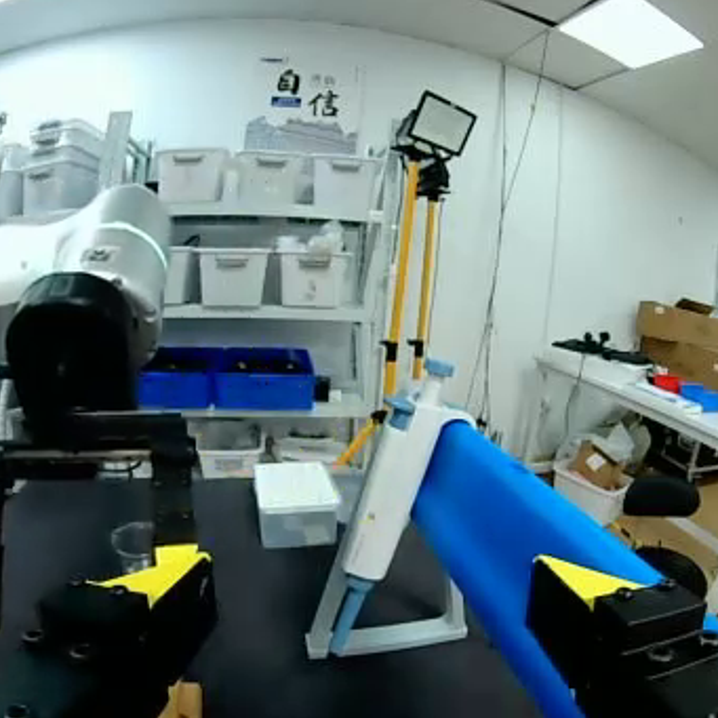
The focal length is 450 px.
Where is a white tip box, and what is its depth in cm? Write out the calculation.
Position in the image: (297, 493)
Opposite edges: (257, 506), (337, 506)
Span in pixels = 337 - 257 = 80 px
Real span ≈ 10.2 cm
Depth = focal length × real span / span in pixels = 450 × 10.2 / 80 = 57.4 cm
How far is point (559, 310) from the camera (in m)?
2.691
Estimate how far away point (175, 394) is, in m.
1.681
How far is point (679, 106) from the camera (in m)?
1.964
